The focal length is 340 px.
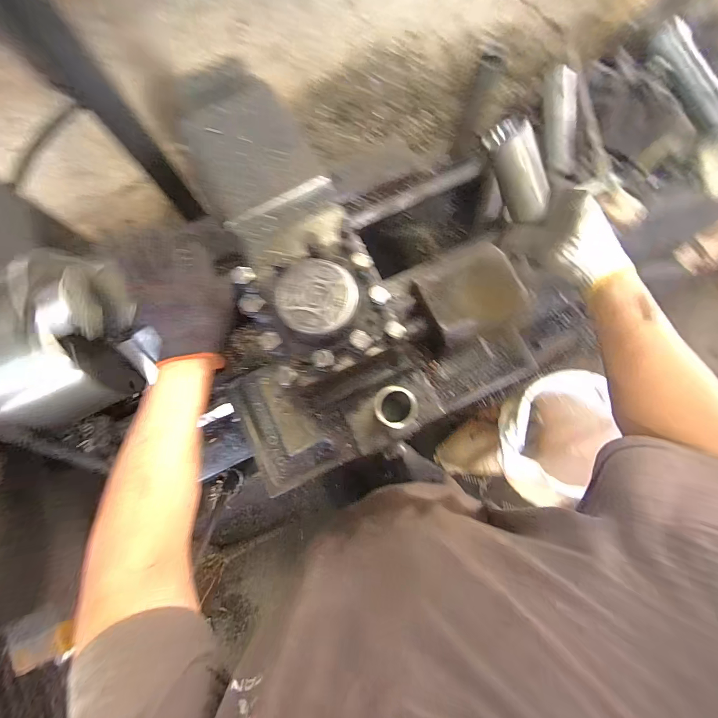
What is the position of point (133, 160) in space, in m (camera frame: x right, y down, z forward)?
(-0.580, -0.510, 0.870)

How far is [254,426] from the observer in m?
0.553

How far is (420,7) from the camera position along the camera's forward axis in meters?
1.703

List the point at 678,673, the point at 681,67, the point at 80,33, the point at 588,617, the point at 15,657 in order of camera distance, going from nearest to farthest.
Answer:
the point at 678,673 < the point at 588,617 < the point at 15,657 < the point at 681,67 < the point at 80,33

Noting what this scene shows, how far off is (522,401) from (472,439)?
0.292m

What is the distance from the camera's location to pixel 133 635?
0.826 ft

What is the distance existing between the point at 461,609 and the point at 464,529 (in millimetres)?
77

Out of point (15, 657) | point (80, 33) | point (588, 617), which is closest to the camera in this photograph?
point (588, 617)

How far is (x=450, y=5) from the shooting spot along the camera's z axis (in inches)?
67.31

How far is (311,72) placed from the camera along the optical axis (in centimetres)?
165.2

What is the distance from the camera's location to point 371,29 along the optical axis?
5.360 ft

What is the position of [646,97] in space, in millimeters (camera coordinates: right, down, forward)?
(447, -406, 527)

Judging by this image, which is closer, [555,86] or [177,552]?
[177,552]

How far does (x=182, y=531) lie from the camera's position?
0.330 meters

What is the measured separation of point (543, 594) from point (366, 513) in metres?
0.240

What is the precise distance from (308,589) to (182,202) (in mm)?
1022

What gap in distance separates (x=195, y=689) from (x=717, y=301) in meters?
2.052

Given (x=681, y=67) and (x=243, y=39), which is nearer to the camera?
(x=681, y=67)

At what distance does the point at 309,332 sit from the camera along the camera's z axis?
14.08 inches

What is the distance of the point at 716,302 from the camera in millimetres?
1421

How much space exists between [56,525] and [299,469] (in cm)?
33.2

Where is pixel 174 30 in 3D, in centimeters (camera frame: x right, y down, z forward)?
(-97.5, -173.1, 178.6)

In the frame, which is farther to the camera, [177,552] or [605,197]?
[605,197]
